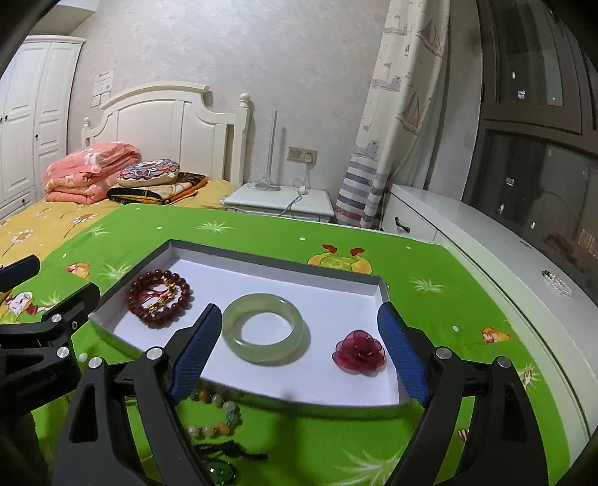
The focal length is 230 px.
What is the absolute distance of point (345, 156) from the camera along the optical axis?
1.309 meters

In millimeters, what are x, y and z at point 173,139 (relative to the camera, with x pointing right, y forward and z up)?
(-835, 1229, 705)

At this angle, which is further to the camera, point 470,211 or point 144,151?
point 144,151

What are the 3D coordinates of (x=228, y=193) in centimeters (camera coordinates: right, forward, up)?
(-39.3, 119.0, 29.1)

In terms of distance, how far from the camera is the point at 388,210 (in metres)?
0.892

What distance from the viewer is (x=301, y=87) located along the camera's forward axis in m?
1.120

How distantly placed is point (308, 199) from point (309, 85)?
2.301 ft

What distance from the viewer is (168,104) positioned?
110.9 cm

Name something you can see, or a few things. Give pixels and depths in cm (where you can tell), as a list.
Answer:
- black cord (233,448)
- pale green jade bangle (266,328)
- multicolour bead bracelet (216,415)
- red bead bracelet (160,299)
- red flower brooch (359,350): 18.2 cm
- shallow white box (276,270): 28.5 cm

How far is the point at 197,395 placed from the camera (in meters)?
0.140

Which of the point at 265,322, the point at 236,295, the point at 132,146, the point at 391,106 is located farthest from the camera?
the point at 132,146

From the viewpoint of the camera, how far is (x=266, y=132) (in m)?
1.257

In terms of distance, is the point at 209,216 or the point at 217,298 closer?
the point at 217,298

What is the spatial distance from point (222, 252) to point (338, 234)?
245mm

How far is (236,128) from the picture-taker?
3.936 feet

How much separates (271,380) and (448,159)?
42.01 inches

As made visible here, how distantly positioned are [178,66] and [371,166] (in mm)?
1413

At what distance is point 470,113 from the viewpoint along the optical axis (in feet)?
2.301
